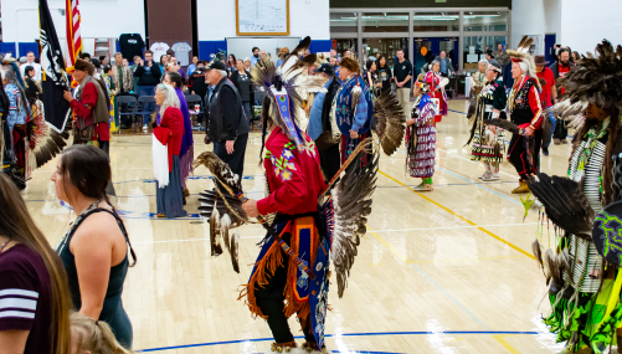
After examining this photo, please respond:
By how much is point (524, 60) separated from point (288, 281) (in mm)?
5498

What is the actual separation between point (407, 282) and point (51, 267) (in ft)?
13.5

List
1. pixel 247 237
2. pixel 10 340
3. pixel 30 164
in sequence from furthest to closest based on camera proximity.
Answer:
1. pixel 30 164
2. pixel 247 237
3. pixel 10 340

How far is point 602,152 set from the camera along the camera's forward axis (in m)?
3.90

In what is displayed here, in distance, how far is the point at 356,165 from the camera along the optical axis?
14.1ft

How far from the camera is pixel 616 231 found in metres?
3.80

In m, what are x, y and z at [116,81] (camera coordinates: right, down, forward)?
(-3.59, -1.76, 16.07)

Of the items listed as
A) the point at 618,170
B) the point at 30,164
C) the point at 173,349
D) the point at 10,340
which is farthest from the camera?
the point at 30,164

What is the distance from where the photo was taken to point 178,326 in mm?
5116

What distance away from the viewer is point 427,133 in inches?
379

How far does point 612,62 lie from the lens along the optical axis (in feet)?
12.6

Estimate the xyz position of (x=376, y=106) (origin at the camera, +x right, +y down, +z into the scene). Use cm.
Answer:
(61, -65, 785)

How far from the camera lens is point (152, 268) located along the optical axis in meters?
6.52

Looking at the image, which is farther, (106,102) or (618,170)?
(106,102)

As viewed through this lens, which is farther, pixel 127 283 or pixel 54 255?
pixel 127 283

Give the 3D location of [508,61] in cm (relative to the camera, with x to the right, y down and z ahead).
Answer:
(405, -237, 1742)

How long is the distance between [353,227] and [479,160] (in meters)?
6.79

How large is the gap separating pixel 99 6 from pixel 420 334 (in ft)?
53.0

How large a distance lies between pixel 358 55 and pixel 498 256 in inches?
647

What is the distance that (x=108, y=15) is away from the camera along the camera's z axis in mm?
19433

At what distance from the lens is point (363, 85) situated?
784 centimetres

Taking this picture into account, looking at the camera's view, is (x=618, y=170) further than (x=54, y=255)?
Yes

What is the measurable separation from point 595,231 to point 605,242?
0.23 ft
